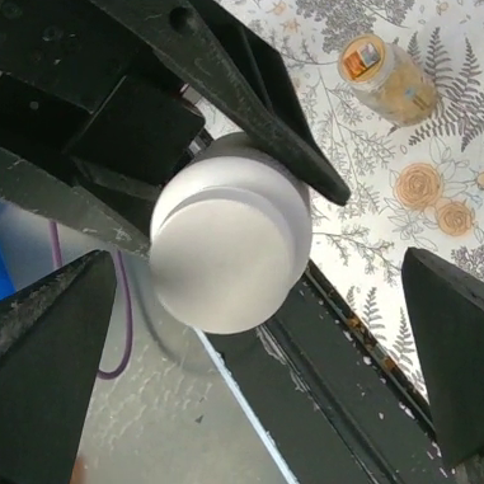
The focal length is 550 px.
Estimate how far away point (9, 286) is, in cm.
76.0
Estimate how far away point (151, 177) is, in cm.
24.4
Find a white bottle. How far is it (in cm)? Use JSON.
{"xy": [230, 221], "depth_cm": 14.3}
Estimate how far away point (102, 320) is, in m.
0.14
